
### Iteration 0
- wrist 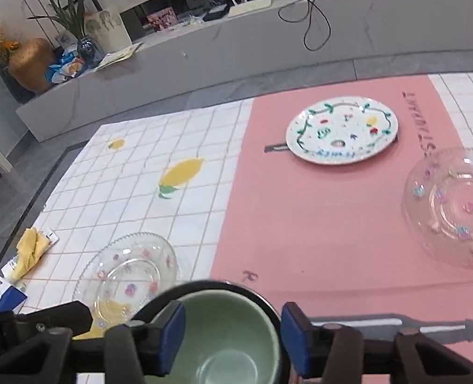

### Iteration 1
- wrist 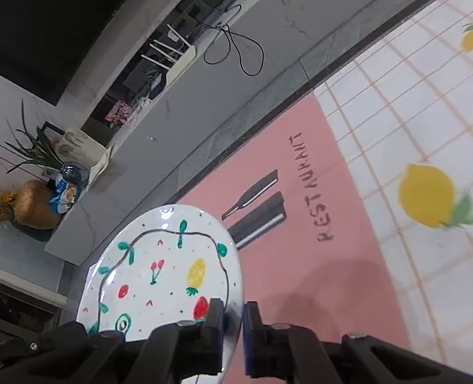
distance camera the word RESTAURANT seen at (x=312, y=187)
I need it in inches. 14.0 in
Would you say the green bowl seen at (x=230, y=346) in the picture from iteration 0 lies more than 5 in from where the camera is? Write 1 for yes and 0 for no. 1
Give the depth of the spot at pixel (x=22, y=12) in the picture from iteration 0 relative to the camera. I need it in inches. 65.0 in
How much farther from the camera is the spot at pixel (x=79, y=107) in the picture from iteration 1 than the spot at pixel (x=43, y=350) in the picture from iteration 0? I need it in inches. 64.9 in
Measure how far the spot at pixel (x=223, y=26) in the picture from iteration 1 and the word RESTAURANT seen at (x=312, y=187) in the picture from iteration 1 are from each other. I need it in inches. 45.5 in
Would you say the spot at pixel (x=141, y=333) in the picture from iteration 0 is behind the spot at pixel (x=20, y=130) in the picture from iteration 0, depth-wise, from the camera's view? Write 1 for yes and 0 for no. 0
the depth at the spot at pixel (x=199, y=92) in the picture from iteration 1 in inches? 56.5 in
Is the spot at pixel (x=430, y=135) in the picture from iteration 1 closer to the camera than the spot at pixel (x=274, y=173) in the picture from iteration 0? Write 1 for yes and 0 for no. 1
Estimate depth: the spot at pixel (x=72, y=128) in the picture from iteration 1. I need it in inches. 70.6 in
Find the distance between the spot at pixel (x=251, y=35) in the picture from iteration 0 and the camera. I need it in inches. 55.0 in
